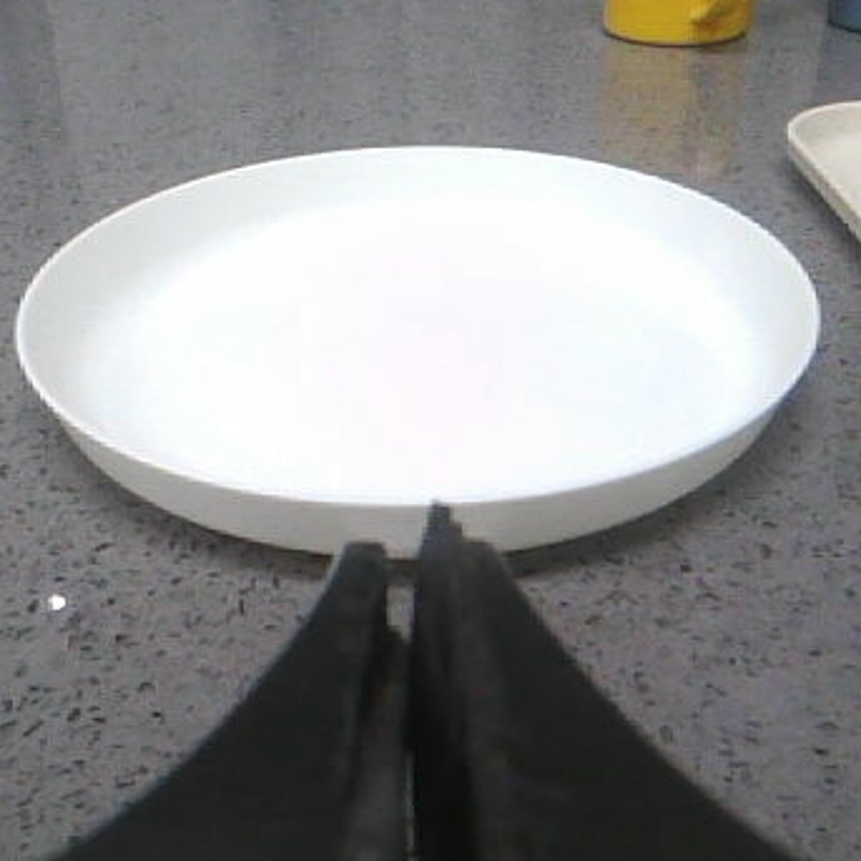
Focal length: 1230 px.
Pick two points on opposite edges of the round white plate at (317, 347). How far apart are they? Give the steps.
True span ~ 17.0 cm
Edge pixels: (18, 351), (812, 351)
Apparent span = 812 - 18 = 794 px
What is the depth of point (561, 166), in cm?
36.9
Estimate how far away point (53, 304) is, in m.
0.297
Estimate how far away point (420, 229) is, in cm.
36.9
